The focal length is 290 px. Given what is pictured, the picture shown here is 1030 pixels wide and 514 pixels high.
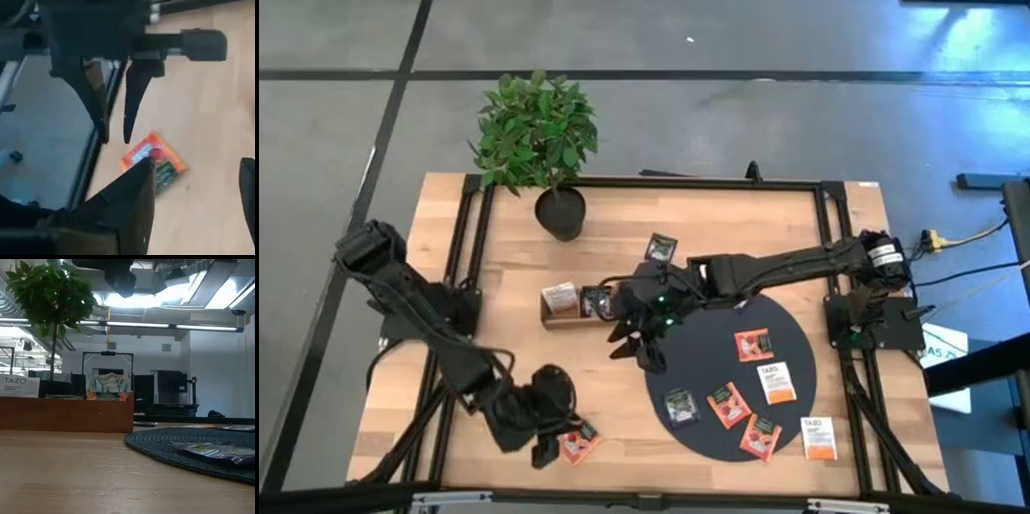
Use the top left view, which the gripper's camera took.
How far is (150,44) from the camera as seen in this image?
0.747 feet

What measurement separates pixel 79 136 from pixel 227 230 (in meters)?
1.443

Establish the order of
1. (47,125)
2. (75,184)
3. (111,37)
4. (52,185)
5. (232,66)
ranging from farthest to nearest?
(47,125) → (52,185) → (75,184) → (232,66) → (111,37)

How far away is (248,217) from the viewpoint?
9.3 cm

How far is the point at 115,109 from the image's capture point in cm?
45.5

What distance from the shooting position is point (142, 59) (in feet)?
0.762

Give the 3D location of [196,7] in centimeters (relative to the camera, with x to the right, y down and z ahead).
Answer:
(11.4, -19.9, 47.0)

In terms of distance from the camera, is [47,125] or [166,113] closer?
[166,113]

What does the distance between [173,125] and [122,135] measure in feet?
0.262

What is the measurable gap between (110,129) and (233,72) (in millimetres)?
195

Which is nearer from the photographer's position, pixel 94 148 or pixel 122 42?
pixel 122 42

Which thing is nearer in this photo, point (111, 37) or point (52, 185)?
point (111, 37)

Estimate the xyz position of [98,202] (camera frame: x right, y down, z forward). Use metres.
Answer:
(-0.007, 0.018, 0.071)

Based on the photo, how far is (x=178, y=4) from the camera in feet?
1.579

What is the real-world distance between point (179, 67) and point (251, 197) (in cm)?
35.9

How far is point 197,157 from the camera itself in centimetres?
34.6

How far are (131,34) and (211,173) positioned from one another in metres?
0.210

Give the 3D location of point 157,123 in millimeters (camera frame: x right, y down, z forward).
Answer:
(43, -5, 401)

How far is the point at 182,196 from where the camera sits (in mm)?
333

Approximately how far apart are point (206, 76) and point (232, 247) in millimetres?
225

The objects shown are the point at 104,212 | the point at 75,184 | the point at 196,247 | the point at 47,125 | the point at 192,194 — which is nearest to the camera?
the point at 104,212

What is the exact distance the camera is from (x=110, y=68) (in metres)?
0.499

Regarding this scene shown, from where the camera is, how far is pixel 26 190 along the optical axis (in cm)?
167.9
